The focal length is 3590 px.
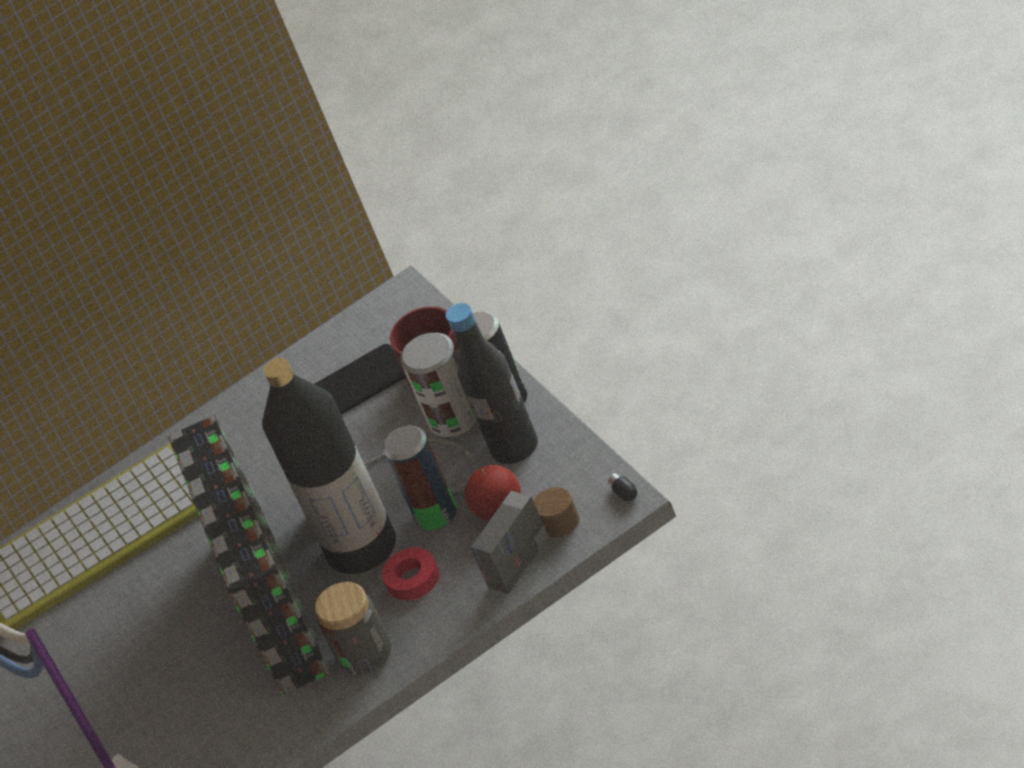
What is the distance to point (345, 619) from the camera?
404.3 cm

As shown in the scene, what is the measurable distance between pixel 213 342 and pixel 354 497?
0.560 meters

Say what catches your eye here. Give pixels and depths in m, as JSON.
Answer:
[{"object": "bottle", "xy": [491, 391], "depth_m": 4.191}, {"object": "keyboard", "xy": [92, 537], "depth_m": 4.369}]

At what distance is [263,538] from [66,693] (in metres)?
0.280

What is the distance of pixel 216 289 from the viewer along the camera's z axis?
15.072 feet

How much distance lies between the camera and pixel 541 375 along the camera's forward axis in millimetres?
5349

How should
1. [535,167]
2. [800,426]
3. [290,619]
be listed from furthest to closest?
[535,167] → [800,426] → [290,619]

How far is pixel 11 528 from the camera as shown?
460.8cm

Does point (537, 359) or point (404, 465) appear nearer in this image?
point (404, 465)

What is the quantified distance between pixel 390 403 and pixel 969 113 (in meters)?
1.433

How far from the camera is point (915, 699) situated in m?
4.729

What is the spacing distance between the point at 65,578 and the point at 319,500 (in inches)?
15.26

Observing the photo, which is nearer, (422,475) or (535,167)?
(422,475)

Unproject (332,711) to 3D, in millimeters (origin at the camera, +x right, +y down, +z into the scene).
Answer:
(-204, 373, 4086)

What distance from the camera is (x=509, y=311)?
17.927 ft

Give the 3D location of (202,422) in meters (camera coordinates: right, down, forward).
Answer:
(-0.362, 0.045, 4.197)

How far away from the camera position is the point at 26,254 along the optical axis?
4403 mm

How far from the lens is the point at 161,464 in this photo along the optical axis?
442.3cm
